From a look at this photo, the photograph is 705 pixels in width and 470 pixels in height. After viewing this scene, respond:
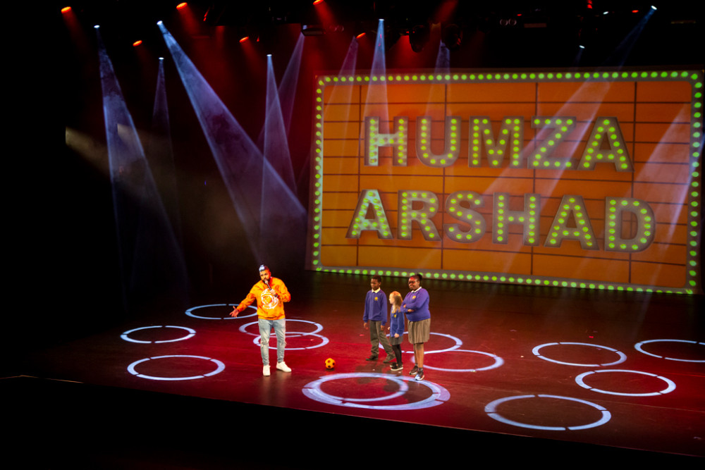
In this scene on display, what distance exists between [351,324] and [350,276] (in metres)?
4.83

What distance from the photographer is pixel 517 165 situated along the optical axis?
15.1 meters

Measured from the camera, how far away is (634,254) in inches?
568

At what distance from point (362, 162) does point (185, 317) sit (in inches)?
259

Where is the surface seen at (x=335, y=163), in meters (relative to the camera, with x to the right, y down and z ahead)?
(-0.44, -1.83, 16.41)

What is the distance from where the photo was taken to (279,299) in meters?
8.41

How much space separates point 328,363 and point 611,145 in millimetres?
9222

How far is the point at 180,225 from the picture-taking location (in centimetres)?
1588

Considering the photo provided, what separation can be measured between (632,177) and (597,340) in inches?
219

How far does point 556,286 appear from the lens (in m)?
15.0

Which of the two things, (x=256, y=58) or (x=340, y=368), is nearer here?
(x=340, y=368)

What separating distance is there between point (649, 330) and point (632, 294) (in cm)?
320

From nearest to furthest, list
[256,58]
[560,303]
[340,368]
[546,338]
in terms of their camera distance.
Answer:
[340,368], [546,338], [560,303], [256,58]

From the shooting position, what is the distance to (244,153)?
55.2ft

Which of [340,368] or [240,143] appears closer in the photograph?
[340,368]

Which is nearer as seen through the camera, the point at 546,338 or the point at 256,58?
the point at 546,338

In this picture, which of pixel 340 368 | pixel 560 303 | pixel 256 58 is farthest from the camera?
pixel 256 58

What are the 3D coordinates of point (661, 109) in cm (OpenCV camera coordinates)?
(675, -274, 1410)

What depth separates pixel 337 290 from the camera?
14.2m

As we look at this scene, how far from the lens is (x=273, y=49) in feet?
53.3

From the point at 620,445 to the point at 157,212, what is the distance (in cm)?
1180

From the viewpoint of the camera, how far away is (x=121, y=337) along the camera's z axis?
10.1 metres

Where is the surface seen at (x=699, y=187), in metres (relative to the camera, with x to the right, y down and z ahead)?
(7.47, -1.03, 13.94)
